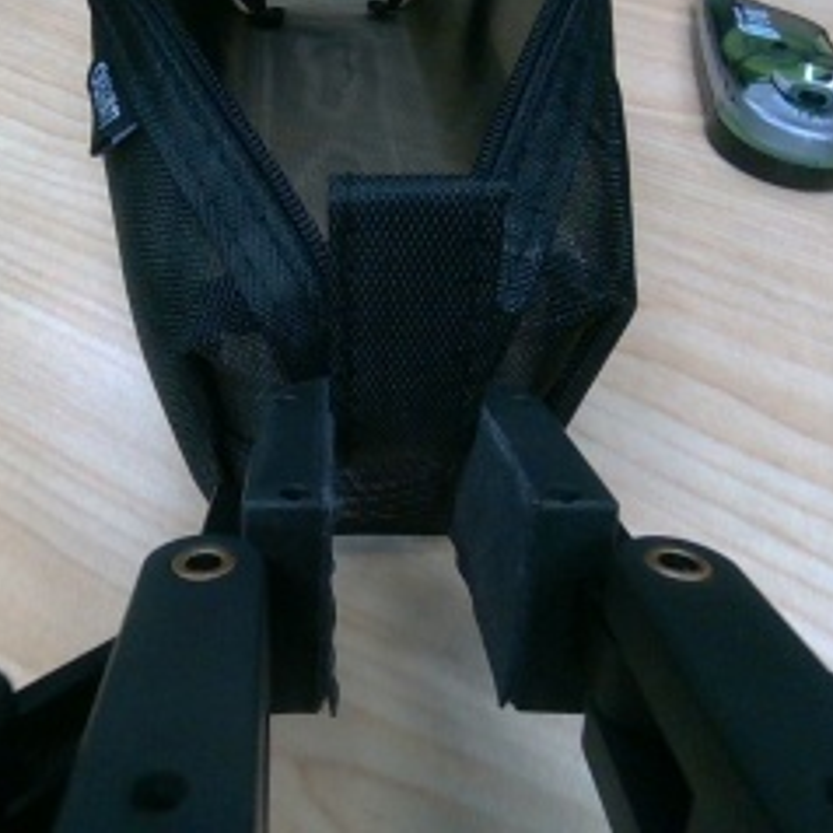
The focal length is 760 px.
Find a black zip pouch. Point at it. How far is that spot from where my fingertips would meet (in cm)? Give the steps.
Where the fingertips would meet: at (381, 456), depth ≈ 11.2 cm
Black zip pouch: at (288, 236), depth ≈ 9.1 cm
Forward = object depth − fingertip depth = 9.1 − 11.2 = -2.1 cm
Right of the fingertips ≈ -1.3 cm
Down from the fingertips ≈ -2.7 cm
Total distance = √(forward² + right² + down²) = √((-2.1)² + (-1.3)² + (-2.7)²) = 3.7 cm
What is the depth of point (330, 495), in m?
0.075
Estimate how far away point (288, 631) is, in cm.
7.7
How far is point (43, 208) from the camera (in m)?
0.200
